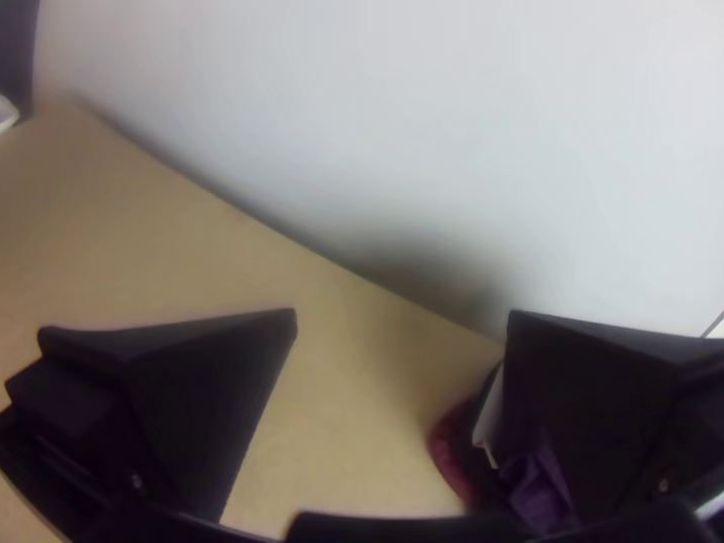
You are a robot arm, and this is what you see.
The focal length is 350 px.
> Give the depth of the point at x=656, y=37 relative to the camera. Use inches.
9.5 inches
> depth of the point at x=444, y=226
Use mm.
532 millimetres
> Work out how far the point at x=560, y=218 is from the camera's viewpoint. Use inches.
17.9 inches
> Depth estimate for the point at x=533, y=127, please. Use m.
0.390 metres
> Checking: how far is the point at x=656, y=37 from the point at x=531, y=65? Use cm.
19.5 centimetres
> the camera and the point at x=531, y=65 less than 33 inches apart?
Yes
